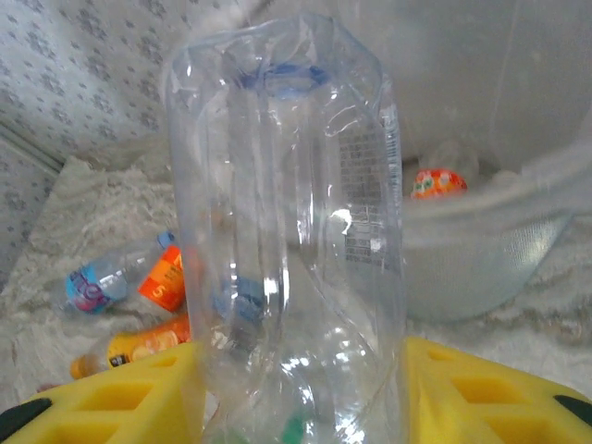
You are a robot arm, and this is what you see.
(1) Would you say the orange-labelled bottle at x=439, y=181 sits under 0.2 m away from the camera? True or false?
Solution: false
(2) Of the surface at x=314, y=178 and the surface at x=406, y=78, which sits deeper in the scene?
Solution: the surface at x=406, y=78
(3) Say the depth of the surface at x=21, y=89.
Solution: 0.67 m
